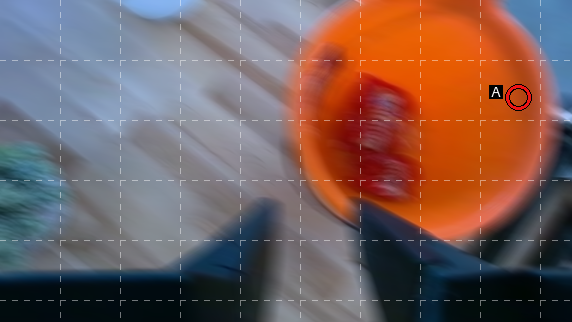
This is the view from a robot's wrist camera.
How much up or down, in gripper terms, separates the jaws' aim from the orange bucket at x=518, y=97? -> 2.7 cm up
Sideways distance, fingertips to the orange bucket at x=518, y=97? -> 14.5 cm to the right
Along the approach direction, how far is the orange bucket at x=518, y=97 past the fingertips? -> 10.4 cm
